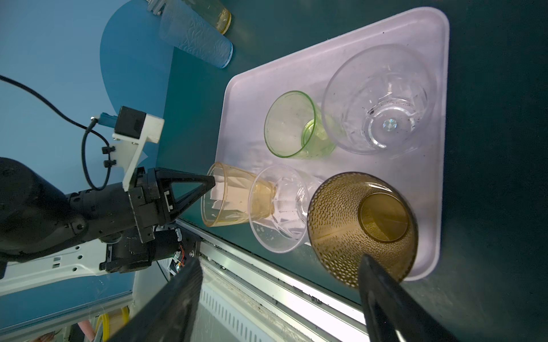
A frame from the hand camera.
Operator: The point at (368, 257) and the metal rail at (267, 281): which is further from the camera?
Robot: metal rail at (267, 281)
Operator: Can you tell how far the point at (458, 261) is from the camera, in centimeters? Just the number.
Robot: 17.1
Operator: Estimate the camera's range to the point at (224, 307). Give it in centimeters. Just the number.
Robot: 35.7
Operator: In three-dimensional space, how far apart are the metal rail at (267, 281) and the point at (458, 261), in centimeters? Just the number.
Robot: 24.3
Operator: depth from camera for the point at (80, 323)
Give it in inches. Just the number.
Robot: 24.9
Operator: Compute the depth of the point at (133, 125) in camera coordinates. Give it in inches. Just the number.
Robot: 8.8
